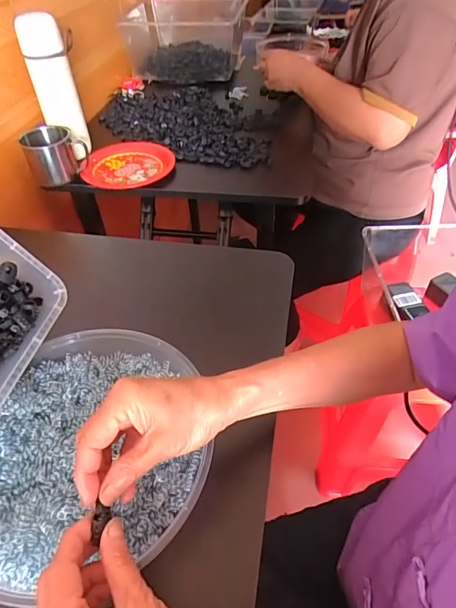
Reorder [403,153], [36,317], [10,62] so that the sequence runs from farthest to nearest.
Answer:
[403,153] → [10,62] → [36,317]

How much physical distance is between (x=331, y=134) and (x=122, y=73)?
0.66m

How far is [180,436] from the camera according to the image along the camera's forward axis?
0.28 meters

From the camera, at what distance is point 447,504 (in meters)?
0.28

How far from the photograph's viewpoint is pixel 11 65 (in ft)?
2.25

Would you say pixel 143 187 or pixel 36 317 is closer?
pixel 36 317

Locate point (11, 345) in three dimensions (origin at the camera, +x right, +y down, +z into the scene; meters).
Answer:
(-0.209, 0.040, 0.396)

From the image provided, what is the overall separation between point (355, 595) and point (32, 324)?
1.323ft

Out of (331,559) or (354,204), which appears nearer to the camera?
(331,559)

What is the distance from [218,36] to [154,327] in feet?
4.54

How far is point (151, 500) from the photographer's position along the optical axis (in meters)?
0.33

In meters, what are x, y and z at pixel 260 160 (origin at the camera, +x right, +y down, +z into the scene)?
(0.061, -0.275, 0.788)

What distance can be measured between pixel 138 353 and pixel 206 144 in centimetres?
52.1

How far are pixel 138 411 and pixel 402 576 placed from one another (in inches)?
9.33

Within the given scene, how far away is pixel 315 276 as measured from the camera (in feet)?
3.18

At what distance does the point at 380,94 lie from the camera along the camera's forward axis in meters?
0.70

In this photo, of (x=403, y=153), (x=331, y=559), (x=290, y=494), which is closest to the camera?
(x=331, y=559)

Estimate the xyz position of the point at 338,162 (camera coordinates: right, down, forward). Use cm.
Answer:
(24.2, -31.0, 90.1)

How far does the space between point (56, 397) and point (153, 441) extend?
0.17m

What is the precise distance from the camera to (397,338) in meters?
0.38

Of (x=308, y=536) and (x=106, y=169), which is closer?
(x=308, y=536)

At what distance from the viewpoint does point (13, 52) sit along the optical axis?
0.67 metres

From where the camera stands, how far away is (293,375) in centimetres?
33.1
